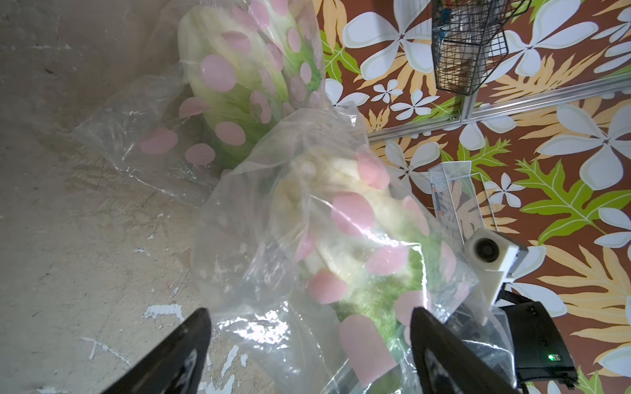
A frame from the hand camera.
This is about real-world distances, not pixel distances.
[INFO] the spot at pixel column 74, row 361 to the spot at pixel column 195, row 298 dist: 3 inches.
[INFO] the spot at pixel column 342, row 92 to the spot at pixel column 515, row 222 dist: 25 inches.
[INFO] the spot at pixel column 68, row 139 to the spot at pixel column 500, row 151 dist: 37 inches.
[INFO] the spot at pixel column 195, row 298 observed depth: 9 inches.
